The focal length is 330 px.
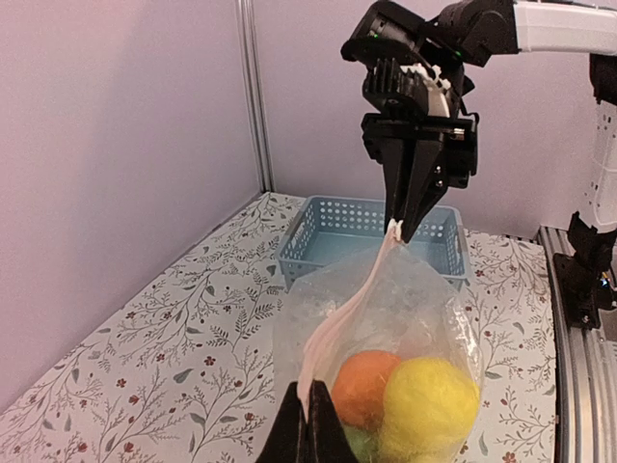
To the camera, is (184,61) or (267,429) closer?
(267,429)

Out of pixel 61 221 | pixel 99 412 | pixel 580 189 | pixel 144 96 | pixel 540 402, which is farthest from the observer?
pixel 580 189

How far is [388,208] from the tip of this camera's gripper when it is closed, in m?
0.186

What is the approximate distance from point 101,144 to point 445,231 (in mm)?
641

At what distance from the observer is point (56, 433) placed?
30.6 centimetres

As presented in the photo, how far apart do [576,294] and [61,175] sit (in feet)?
2.866

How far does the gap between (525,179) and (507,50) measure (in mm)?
471

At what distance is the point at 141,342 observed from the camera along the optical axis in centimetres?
46.0

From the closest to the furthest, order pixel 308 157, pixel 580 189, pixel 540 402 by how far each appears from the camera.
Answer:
pixel 540 402
pixel 580 189
pixel 308 157

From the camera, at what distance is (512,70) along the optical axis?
1.692ft

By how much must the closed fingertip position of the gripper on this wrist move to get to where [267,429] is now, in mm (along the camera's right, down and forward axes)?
(-45, 188, 246)

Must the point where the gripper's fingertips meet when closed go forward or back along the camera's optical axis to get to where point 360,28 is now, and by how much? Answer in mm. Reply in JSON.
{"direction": "forward", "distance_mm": 164}

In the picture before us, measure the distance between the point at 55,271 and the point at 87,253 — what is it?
67 millimetres

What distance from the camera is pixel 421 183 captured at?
0.238 m

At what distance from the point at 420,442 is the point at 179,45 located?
713 millimetres

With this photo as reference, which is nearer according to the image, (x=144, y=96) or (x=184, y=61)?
(x=144, y=96)

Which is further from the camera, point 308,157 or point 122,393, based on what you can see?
point 308,157

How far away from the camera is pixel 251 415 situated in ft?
1.171

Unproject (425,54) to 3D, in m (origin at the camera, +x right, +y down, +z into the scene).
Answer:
(0.118, -0.169, 0.277)

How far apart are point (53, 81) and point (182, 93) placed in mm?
280

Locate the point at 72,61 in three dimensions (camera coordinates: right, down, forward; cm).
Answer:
(-35.9, -25.7, 37.5)

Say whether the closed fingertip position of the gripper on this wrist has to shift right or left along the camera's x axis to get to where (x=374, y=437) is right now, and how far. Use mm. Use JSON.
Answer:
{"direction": "right", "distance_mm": 45}

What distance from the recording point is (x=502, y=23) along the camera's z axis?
22.9 cm

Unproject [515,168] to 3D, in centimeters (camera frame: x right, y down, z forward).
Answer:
(45.8, -12.9, 61.0)

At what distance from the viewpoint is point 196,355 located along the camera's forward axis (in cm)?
44.0

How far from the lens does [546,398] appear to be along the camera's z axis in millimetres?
311

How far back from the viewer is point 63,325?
437 mm
